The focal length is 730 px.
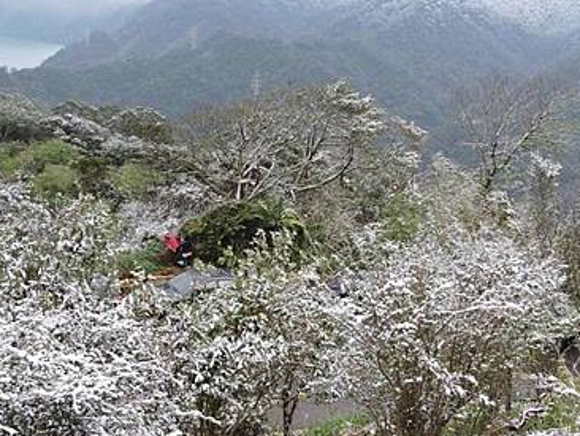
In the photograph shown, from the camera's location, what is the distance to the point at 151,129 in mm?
29300

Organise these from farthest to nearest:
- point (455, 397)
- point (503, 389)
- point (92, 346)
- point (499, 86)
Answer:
point (499, 86) > point (503, 389) > point (92, 346) > point (455, 397)

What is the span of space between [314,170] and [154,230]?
6392 mm

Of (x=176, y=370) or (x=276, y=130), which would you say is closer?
(x=176, y=370)

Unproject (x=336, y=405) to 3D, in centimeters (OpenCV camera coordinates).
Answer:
(64, 256, 982)

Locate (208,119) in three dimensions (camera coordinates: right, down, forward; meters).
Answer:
(-2.59, -3.13, 23.38)

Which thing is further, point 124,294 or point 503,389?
point 124,294

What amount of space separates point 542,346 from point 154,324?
4350mm

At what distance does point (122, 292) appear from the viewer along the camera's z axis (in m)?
9.30

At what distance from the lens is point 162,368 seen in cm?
610

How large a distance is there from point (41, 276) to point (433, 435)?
5.70 m

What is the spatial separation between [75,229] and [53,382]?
636 cm

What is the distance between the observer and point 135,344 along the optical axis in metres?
6.12

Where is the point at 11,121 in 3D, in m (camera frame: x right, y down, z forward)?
(-11.61, -4.03, 30.97)

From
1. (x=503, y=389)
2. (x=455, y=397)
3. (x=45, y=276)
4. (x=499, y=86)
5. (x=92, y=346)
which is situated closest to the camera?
(x=455, y=397)

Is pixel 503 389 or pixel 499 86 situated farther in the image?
pixel 499 86

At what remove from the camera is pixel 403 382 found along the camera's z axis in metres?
4.07

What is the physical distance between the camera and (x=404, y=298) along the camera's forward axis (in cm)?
419

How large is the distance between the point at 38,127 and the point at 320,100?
13.7 metres

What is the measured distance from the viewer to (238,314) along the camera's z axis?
7.03m

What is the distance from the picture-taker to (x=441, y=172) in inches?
754

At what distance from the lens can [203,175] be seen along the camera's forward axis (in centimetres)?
2334

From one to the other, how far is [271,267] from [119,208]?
1614 cm
